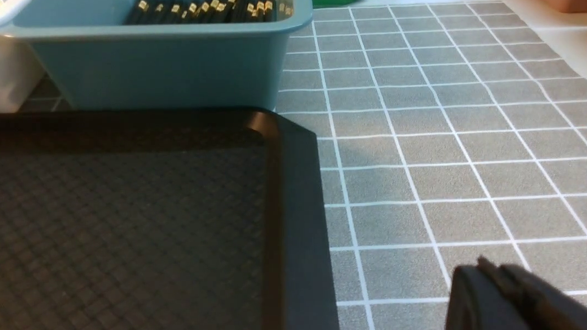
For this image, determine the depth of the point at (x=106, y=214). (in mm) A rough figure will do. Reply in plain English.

The camera is separated from the point at (x=106, y=214) by 339 millimeters.

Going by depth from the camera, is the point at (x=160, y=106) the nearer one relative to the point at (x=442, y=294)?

no

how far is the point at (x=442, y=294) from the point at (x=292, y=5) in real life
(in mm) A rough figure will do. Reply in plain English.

Straight-line distance, the point at (x=292, y=5) to the point at (x=442, y=294): 247 millimeters.

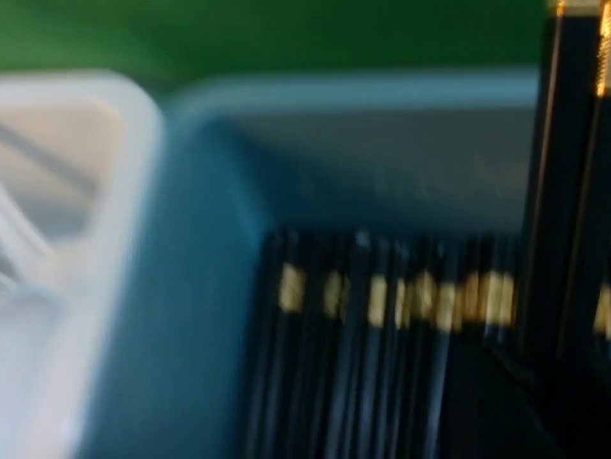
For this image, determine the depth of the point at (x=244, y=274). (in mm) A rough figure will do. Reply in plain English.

The camera is separated from the point at (x=244, y=274) by 261 millimeters.

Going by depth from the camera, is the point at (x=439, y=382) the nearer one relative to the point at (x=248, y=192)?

yes

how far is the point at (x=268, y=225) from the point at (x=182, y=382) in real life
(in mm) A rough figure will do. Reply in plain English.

Straight-line distance, the point at (x=182, y=382) to the point at (x=268, y=225): 82 millimeters.

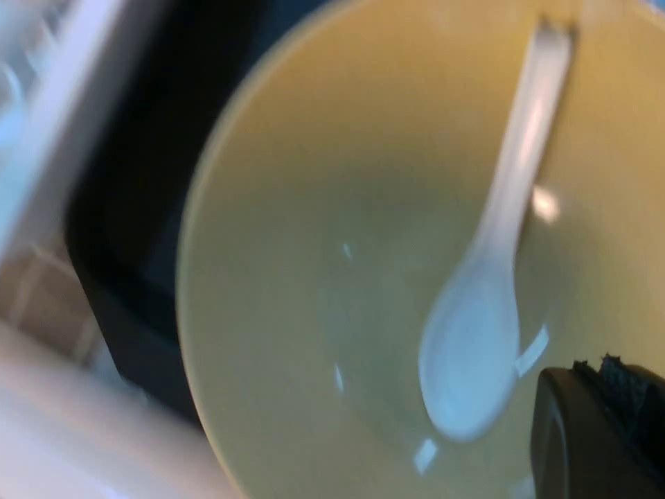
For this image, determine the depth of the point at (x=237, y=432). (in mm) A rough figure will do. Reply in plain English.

The camera is separated from the point at (x=237, y=432) by 235 millimeters.

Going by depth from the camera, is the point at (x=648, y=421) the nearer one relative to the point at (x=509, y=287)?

yes

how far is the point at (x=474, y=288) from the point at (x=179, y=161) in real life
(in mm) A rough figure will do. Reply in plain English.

Straight-line distance, the point at (x=179, y=161) to the point at (x=474, y=288): 156 millimeters.

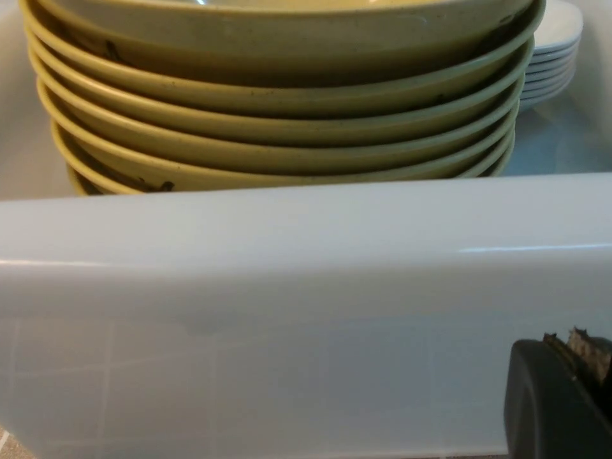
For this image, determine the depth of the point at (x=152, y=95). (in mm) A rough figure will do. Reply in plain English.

The camera is separated from the point at (x=152, y=95) by 184 millimeters.

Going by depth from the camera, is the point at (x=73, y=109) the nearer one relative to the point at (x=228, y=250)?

no

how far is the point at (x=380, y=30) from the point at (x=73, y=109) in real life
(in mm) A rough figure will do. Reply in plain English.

Straight-line distance, the point at (x=73, y=109) to the point at (x=380, y=30): 114 millimeters.

